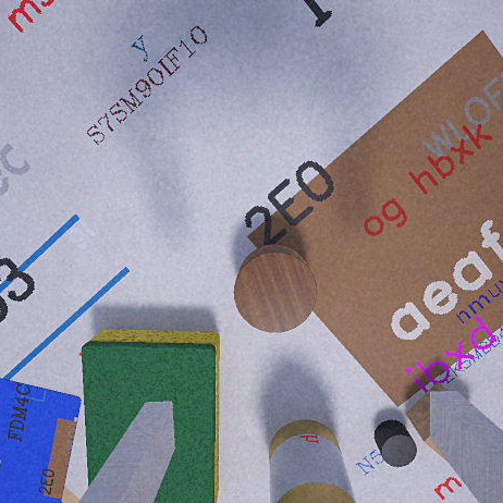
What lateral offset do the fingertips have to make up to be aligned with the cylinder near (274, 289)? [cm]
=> It comes to 0.8 centimeters to the left.
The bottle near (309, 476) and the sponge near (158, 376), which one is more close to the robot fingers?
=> The closer one is the bottle.
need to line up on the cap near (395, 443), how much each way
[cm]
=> Roughly 6.4 centimeters to the right and 6.1 centimeters down.
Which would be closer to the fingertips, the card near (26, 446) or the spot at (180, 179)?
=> Pretty sure it's the spot at (180, 179).
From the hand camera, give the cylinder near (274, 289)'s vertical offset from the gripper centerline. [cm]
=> Target offset 3.4 centimeters up.
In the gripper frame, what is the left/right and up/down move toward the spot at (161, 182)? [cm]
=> Approximately 7.0 centimeters to the left and 8.9 centimeters up.
